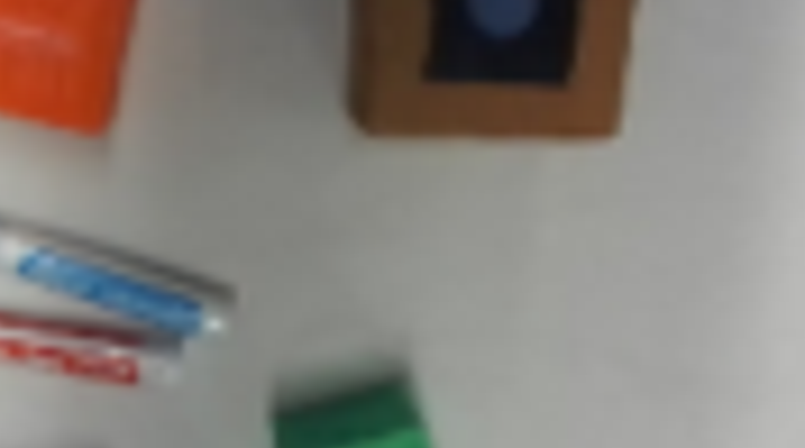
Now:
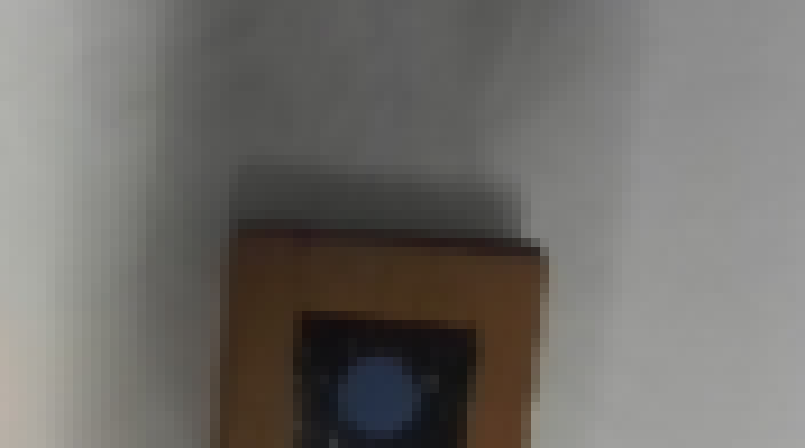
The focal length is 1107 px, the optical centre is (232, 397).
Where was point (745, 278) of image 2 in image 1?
out of view
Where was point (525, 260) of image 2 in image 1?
out of view
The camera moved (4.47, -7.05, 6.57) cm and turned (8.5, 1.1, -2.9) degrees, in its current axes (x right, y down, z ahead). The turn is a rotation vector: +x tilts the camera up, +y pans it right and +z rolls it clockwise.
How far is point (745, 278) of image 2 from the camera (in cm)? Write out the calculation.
Same point in image 1: out of view, so can't triangulate
Depth by eye ≈ 35.1 cm
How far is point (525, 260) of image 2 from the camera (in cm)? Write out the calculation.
Same point in image 1: out of view, so can't triangulate
Depth by eye ≈ 31.2 cm
